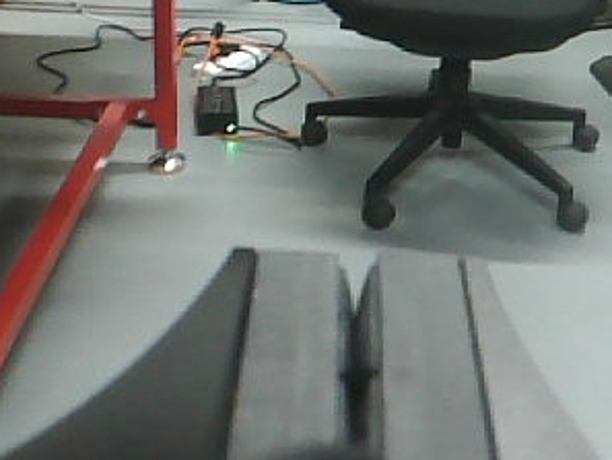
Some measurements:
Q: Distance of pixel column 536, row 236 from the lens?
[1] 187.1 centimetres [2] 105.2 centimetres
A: [1] 187.1 centimetres
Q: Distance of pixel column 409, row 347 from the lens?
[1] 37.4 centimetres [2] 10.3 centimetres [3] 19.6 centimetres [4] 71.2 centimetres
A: [2] 10.3 centimetres
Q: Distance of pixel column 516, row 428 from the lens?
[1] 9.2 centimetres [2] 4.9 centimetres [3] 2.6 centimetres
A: [1] 9.2 centimetres
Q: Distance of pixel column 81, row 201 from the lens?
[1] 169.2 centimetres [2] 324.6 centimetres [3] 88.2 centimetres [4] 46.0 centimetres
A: [1] 169.2 centimetres
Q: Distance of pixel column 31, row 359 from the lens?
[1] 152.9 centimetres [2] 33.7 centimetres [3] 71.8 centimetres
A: [1] 152.9 centimetres
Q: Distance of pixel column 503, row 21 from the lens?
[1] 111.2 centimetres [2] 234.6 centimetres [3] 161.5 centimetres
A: [3] 161.5 centimetres
